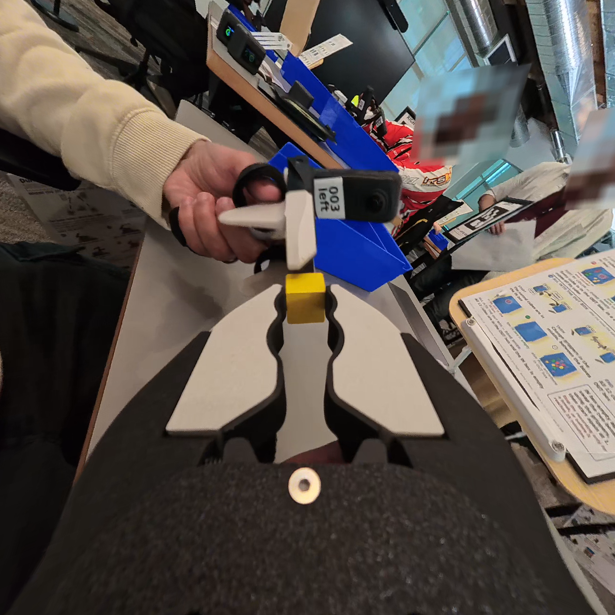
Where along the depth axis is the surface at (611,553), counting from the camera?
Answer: About 1444mm.
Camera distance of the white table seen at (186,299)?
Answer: About 253mm.
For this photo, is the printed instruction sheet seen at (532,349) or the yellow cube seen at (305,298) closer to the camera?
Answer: The yellow cube.
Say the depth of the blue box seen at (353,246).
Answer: About 452mm.
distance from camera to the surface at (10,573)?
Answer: About 189mm.
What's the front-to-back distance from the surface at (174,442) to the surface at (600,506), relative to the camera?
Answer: About 238mm.
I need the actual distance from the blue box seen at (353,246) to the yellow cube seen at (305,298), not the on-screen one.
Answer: About 346mm.
